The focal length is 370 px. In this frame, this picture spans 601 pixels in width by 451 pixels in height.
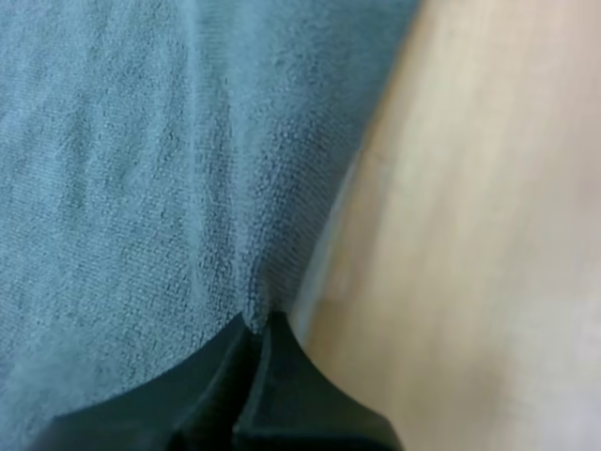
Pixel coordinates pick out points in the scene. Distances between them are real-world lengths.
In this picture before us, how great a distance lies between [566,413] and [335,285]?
0.268ft

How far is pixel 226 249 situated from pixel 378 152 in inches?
2.70

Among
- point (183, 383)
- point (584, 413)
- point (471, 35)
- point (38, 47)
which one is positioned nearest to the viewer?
point (183, 383)

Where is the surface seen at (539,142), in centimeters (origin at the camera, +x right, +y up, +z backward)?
(8.2, 3.0, -12.6)

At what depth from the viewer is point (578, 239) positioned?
11.8 centimetres

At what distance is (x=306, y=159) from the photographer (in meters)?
0.13

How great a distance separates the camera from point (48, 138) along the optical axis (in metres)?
0.18

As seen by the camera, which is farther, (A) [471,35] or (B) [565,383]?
(A) [471,35]

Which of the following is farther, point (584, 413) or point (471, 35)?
point (471, 35)

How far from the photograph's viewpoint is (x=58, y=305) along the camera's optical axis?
159mm

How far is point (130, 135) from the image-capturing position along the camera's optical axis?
0.556 ft

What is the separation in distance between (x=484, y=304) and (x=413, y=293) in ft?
0.08

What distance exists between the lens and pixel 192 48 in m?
0.17

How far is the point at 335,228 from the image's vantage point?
134mm

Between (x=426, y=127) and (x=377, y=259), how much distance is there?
0.05 metres

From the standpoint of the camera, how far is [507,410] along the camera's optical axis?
115 millimetres

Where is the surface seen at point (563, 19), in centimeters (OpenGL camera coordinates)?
(9.3, 7.5, -13.0)

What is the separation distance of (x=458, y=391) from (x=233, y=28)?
0.17 meters

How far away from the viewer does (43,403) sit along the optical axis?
0.15 meters

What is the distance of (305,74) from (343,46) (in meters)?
0.02

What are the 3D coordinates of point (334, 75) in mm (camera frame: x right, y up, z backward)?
(11, 56, -133)

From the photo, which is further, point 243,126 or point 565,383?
point 243,126

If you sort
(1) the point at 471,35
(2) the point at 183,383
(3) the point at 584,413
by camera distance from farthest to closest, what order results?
1. (1) the point at 471,35
2. (3) the point at 584,413
3. (2) the point at 183,383
